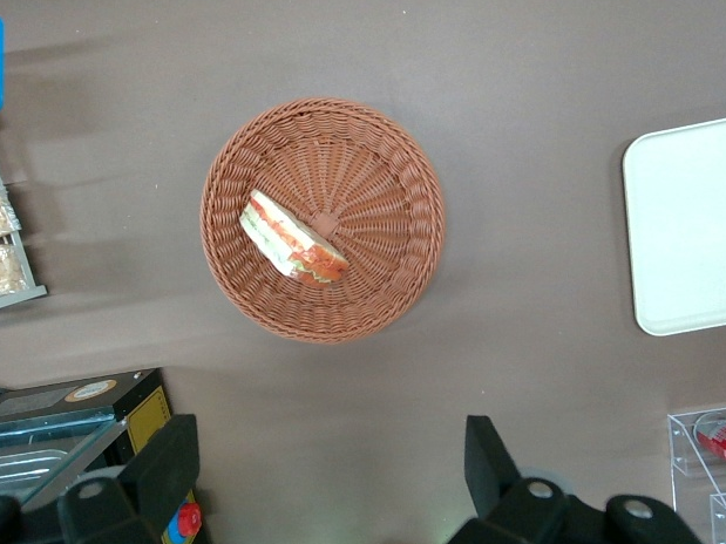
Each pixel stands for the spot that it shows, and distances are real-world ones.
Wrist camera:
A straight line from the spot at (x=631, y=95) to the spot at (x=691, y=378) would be 390 millimeters long.
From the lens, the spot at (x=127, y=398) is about 566 millimeters away.
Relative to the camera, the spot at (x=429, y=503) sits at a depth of 675 millimeters.
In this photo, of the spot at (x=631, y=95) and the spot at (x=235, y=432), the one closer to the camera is the spot at (x=631, y=95).
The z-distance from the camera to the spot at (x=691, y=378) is 618 millimeters.
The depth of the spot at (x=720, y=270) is 585 millimeters.
